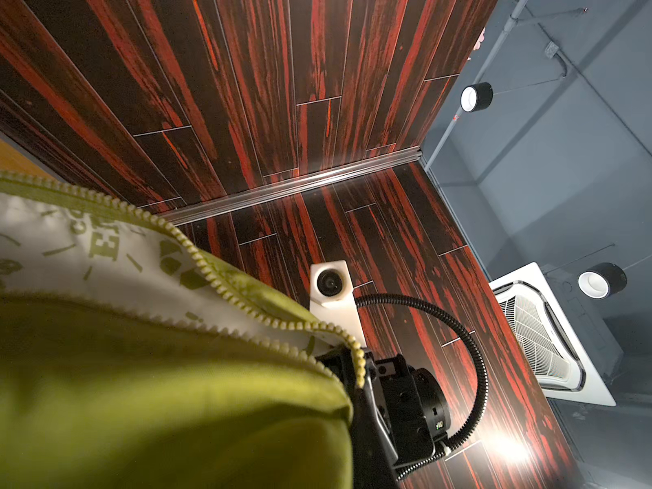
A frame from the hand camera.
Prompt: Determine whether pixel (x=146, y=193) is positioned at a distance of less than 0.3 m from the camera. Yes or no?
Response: no

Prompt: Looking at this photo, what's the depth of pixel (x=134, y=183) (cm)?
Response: 68.9 cm

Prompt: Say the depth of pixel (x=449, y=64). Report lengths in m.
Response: 0.674 m

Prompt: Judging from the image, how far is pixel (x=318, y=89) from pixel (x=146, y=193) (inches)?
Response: 19.5 in

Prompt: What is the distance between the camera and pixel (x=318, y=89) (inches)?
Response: 24.3 in

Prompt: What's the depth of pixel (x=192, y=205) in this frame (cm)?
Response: 83.4 cm

